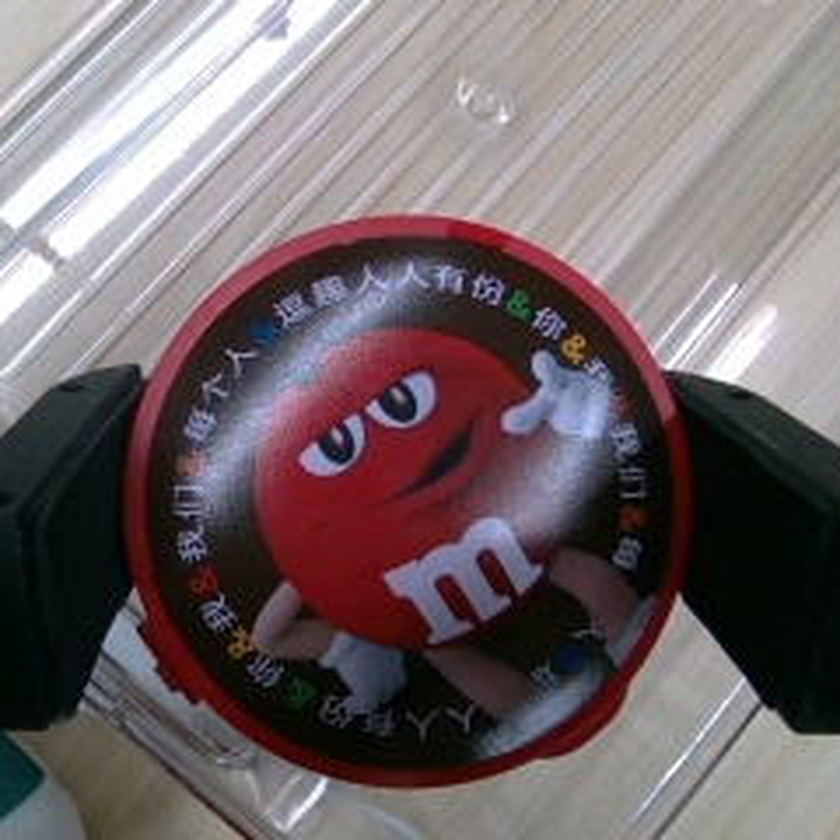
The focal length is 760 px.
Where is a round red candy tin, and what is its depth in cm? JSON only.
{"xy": [407, 463], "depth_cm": 7.7}
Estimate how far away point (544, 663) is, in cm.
7.7
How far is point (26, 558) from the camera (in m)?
0.07
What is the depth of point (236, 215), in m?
0.17
